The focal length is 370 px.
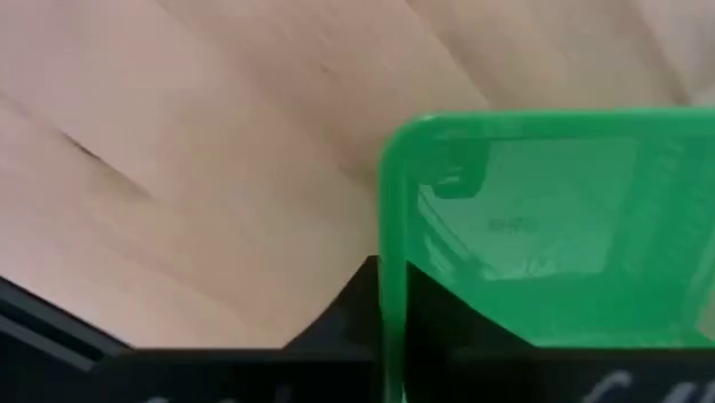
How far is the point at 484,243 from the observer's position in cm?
12.1

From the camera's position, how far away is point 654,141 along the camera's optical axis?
0.115 m

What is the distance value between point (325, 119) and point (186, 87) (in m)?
0.038

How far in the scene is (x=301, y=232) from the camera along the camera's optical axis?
0.388 ft

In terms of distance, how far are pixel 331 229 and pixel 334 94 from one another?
41 millimetres

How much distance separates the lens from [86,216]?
11.1 cm

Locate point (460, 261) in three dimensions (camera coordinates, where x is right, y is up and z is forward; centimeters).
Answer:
(3.4, -2.0, 12.2)

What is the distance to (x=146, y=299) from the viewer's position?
12.3 centimetres

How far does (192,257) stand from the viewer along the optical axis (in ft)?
0.390

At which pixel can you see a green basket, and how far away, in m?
[553,226], 0.121 m

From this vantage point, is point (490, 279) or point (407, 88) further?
point (490, 279)

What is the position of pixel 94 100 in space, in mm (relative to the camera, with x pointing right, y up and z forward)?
(-71, 27, 100)

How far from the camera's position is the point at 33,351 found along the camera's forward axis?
0.127m

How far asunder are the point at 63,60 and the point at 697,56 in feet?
0.571

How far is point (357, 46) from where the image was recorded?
99mm

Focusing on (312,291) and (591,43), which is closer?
(591,43)

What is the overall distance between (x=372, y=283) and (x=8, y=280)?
0.118 metres
